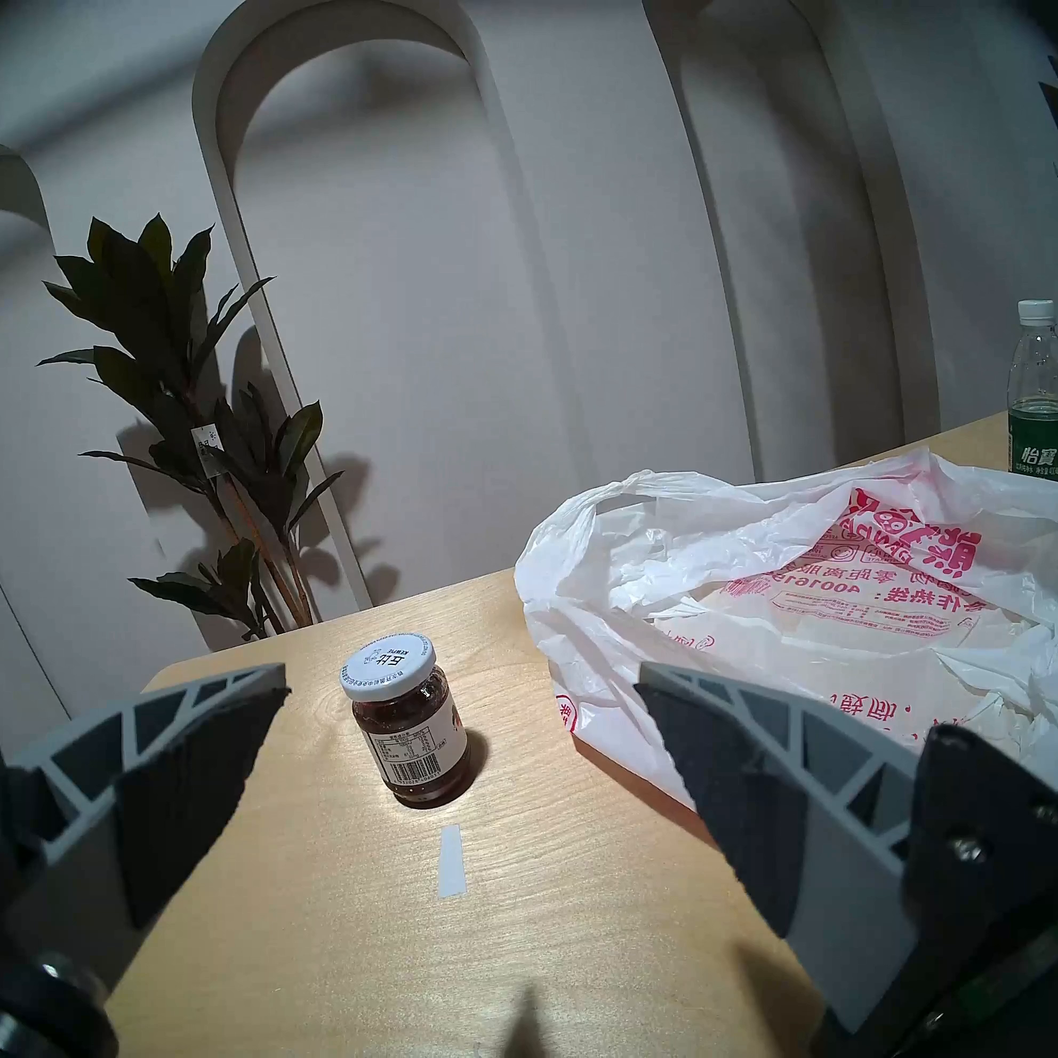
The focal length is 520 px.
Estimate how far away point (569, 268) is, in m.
1.381
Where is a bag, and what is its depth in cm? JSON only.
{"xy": [915, 589], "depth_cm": 33.4}
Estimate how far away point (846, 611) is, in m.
0.344
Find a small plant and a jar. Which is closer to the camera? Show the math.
Small plant: at (138, 295), depth ≈ 103.2 cm
Jar: at (394, 684), depth ≈ 27.2 cm
Comparison: 27.2 < 103.2
Answer: jar
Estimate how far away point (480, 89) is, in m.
1.385
